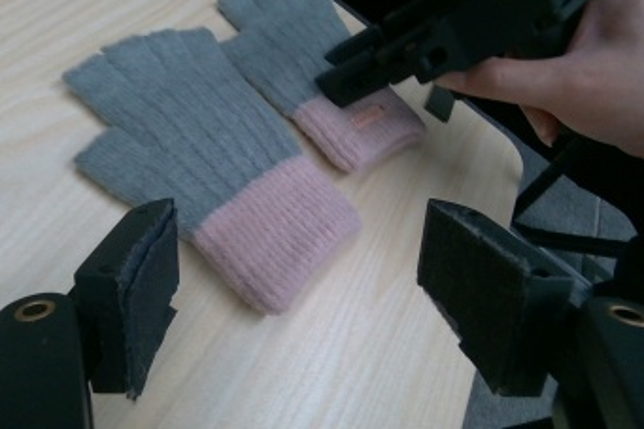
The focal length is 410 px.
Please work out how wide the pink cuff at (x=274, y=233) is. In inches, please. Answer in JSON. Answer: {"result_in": 1.9}
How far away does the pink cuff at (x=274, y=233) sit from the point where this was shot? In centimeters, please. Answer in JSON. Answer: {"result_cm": 19.0}
